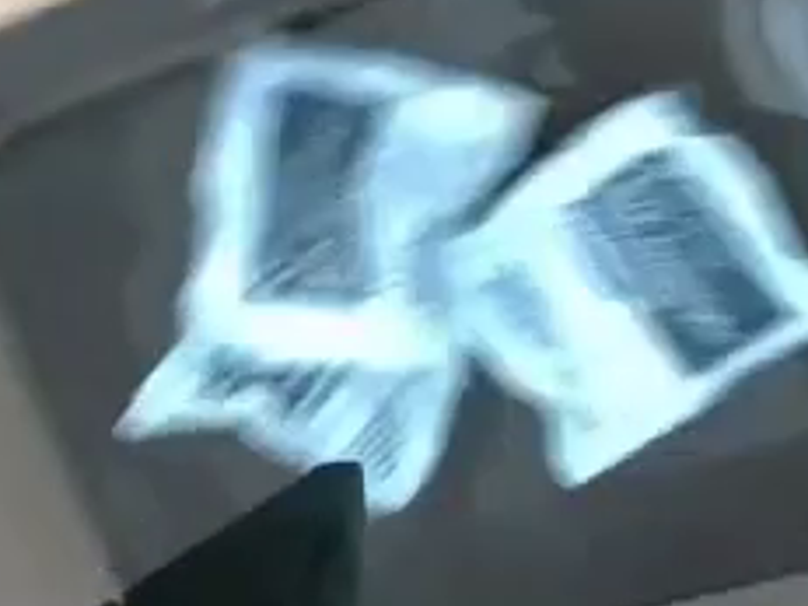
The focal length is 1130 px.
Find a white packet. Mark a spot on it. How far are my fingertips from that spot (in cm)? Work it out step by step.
Where the fingertips would meet: pixel (593, 501), depth ≈ 10.9 cm
White packet: pixel (634, 281), depth ≈ 17.9 cm
Ahead = object depth - fingertip depth = 17.9 - 10.9 = 7.0 cm
Right of the fingertips ≈ 1.3 cm
Down from the fingertips ≈ -2.3 cm
Total distance = √(ahead² + right² + down²) = √(7.0² + 1.3² + (-2.3)²) = 7.5 cm
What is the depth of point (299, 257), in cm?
18.5
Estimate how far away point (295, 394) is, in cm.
19.2
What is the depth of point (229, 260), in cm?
18.7
